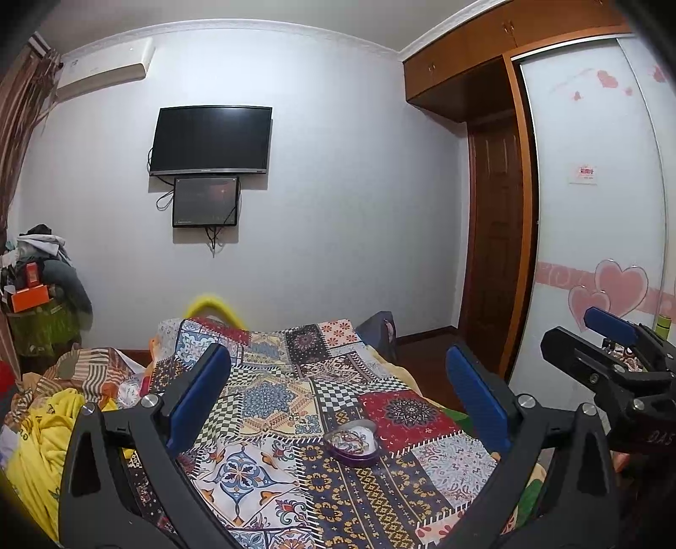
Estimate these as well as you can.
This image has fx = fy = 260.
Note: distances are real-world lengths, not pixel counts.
[request] Distance, pixel x=294, y=359 to pixel x=147, y=280?
[reply] around 1.11 metres
[request] Which has the larger distance to the camera, pixel x=342, y=313 or pixel x=453, y=235?
[reply] pixel x=453, y=235
[request] Tell me which of pixel x=294, y=359 and pixel x=147, y=280 sits nearer to the lens.
[reply] pixel x=294, y=359
[request] Taking depth into account, what's the distance between pixel x=453, y=235 and pixel x=342, y=313?
[reply] around 1.20 metres
[request] How much is the distance from pixel x=261, y=235 to pixel x=138, y=139?
[reply] around 1.06 metres
[request] Say whether pixel x=315, y=213 is located less than 2.1 metres from the camera that shot this.
[reply] yes
